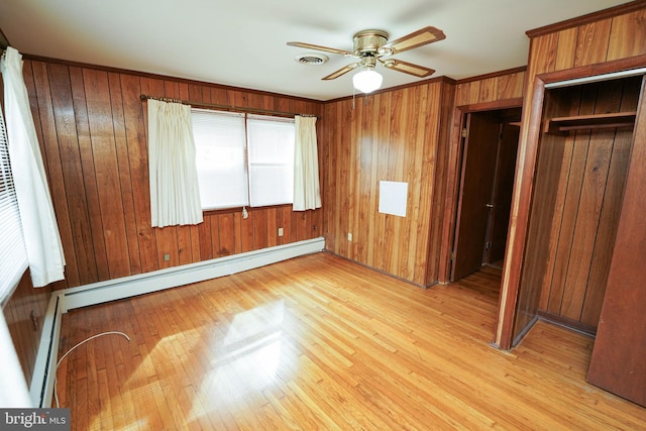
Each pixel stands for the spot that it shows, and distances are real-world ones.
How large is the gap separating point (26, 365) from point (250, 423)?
4.44 feet

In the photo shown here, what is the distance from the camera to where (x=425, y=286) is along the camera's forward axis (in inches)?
135

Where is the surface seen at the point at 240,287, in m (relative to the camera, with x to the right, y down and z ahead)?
(-1.00, 0.87, 3.48)

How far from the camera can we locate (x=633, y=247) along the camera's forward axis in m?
1.73

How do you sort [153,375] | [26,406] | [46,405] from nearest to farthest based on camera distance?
[26,406], [46,405], [153,375]

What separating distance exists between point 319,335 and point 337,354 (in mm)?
296

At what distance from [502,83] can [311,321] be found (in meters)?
3.00

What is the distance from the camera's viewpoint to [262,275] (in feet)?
12.6

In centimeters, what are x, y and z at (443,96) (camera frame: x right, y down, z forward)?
(130, -128, 308)

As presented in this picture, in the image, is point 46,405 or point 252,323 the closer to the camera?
point 46,405

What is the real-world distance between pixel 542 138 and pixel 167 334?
11.2 ft

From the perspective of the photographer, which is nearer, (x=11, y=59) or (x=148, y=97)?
(x=11, y=59)

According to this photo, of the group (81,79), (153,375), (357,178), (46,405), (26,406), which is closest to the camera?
(26,406)

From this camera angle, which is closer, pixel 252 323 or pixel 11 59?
pixel 11 59

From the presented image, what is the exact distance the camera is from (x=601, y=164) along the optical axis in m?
2.40

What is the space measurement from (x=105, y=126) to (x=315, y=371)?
3026mm

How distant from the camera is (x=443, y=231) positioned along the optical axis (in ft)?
11.5

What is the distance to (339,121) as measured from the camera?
4.27 metres

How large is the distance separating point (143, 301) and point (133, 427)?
172cm

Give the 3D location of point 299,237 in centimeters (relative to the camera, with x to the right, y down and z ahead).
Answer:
(-38, 35, 457)

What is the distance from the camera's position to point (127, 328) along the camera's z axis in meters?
2.59

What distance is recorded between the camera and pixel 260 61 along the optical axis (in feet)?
8.54

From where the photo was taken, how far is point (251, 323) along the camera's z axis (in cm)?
270
